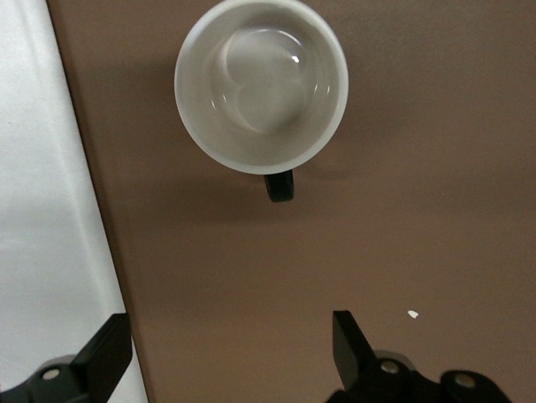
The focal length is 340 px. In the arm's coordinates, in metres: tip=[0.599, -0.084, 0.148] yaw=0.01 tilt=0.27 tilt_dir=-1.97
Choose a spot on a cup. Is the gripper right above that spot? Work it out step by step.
Cup: pixel (262, 83)
Spot straight below the gripper: (260, 197)
Error right in the picture ≈ 0.002 m
Error up in the picture ≈ 0.097 m
Picture right, in the arm's axes = (cos(yaw), sin(yaw)) = (cos(0.01), sin(0.01)) = (1.000, 0.010)
Picture up, in the arm's axes = (-sin(yaw), cos(yaw)) = (-0.010, 1.000)
Move = error right × picture right + error up × picture up = 0.002 × (1.000, 0.010) + 0.097 × (-0.010, 1.000) = (0.001, 0.097) m
Target = tip + move = (0.599, -0.084) + (0.001, 0.097) = (0.600, 0.013) m
Distance to move = √(0.001² + 0.097²) = 0.097 m
Lined up (within 0.02 m)? 0.097 ≥ 0.02, so no
